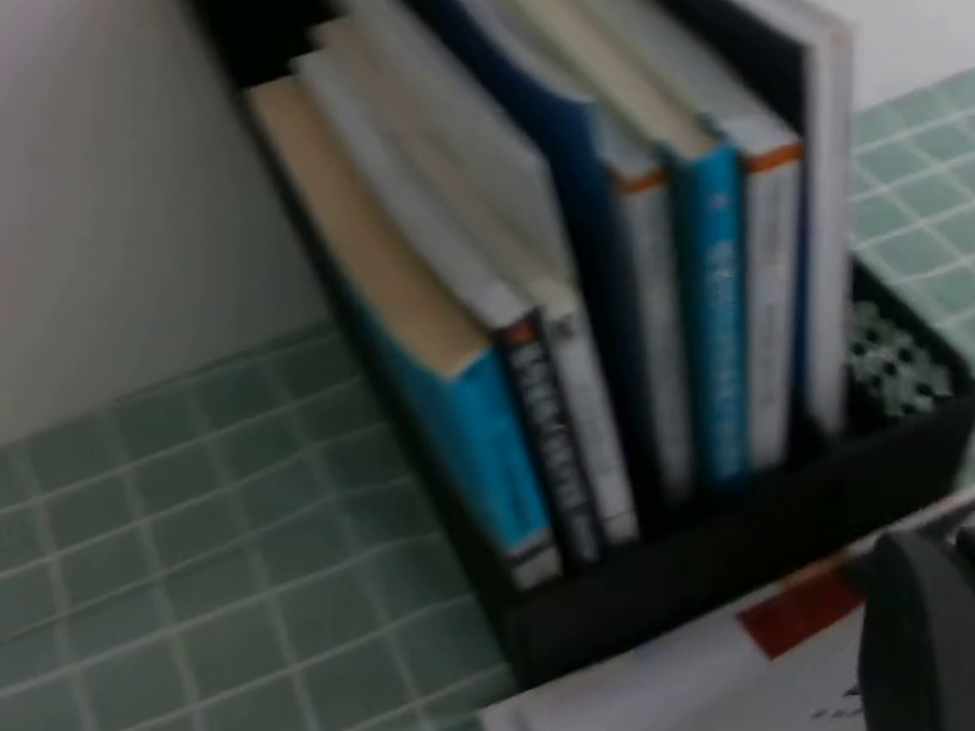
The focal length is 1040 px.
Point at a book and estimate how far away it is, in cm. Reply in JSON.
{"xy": [441, 358], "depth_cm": 33.5}
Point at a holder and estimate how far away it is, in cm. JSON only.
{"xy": [915, 396], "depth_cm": 56.3}
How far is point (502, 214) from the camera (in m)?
0.363
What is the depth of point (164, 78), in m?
0.517
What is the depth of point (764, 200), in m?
0.373
